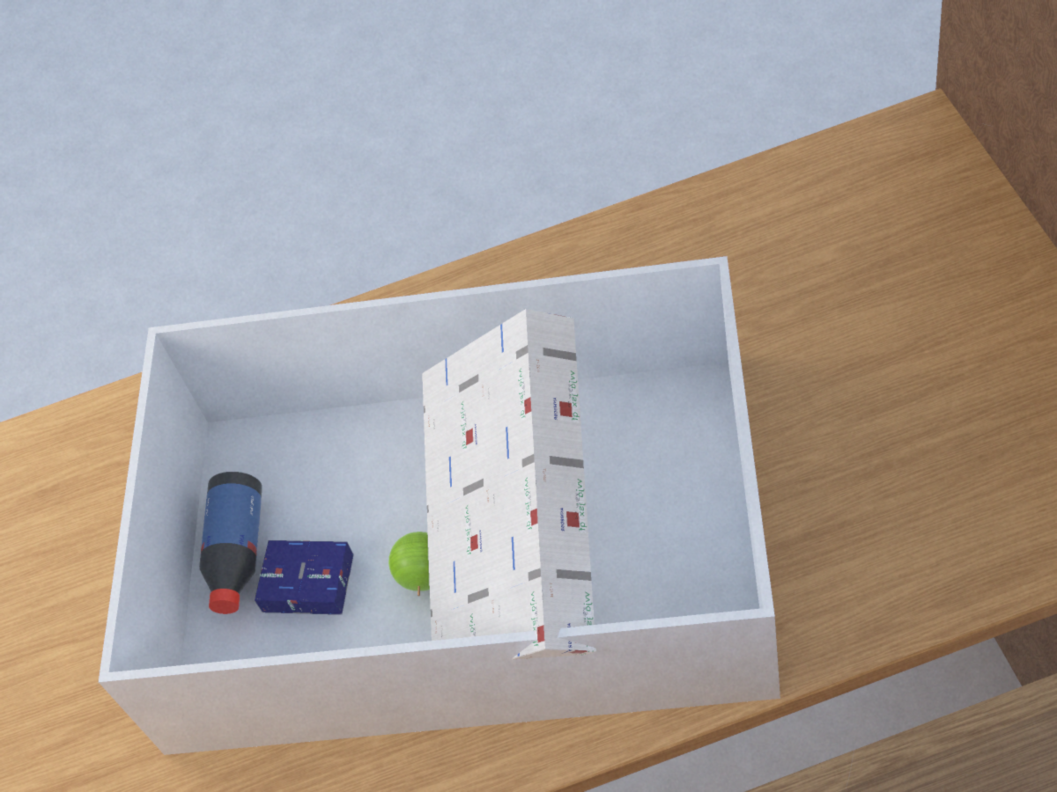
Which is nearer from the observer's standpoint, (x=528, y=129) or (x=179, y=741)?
(x=179, y=741)

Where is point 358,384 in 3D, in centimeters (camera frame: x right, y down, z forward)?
(-18.5, -1.3, 170.5)

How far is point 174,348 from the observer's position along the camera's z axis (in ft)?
5.392

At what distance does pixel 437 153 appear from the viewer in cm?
325.3

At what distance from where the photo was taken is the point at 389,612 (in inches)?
62.26

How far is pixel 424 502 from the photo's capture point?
5.414 ft

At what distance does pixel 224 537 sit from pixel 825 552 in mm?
606

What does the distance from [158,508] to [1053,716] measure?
934 millimetres

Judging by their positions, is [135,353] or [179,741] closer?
[179,741]

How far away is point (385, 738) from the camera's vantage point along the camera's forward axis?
1507 mm

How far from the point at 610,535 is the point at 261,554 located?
36.9 cm

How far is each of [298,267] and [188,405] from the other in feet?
4.787

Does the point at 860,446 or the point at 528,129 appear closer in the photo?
the point at 860,446

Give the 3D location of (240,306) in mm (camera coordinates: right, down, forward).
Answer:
(-570, -177, 3098)

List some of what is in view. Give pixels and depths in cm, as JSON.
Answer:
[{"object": "box", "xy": [304, 577], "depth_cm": 158.7}]

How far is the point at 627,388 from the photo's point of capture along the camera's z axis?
169.3 centimetres

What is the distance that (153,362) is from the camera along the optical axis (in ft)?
5.271

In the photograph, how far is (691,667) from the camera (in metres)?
1.406
